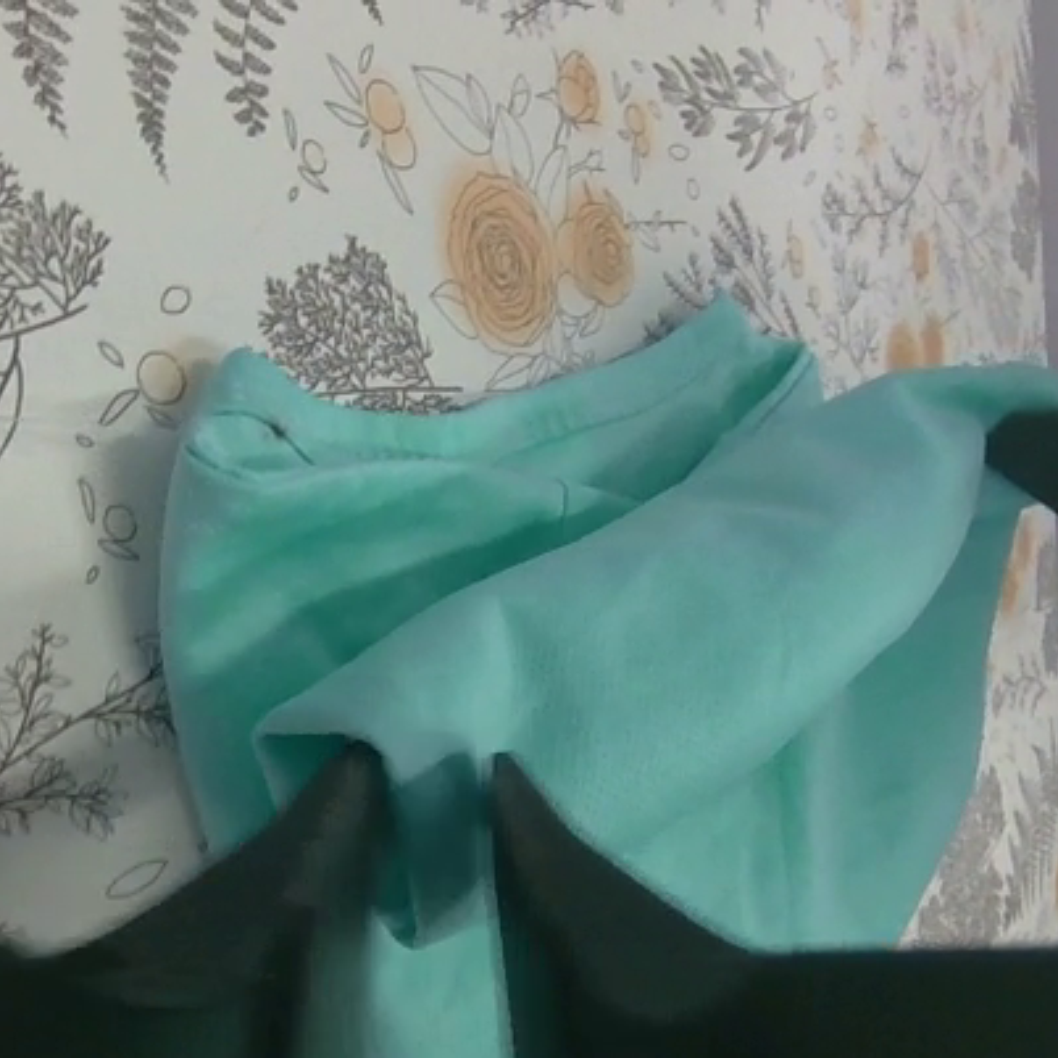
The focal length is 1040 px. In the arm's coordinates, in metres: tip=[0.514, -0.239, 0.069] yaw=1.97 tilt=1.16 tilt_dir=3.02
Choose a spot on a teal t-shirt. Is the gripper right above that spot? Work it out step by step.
Teal t-shirt: pixel (669, 606)
Going straight down, the gripper lands at: (425, 766)
Error right in the image ~ 0.052 m
Error up in the image ~ 0.026 m
Image right, in the arm's axes = (cos(yaw), sin(yaw)) = (cos(1.97), sin(1.97)) = (-0.389, 0.921)
Image up, in the arm's axes = (-sin(yaw), cos(yaw)) = (-0.921, -0.389)
Move = error right * image right + error up * image up = 0.052 * (-0.389, 0.921) + 0.026 * (-0.921, -0.389) = (-0.044, 0.038) m
New position = tip + move = (0.514, -0.239) + (-0.044, 0.038) = (0.470, -0.201) m
Distance to move = sqrt((-0.044)**2 + 0.038**2) = 0.058 m
Lined up (within 0.02 m)? 0.058 >= 0.02, so no
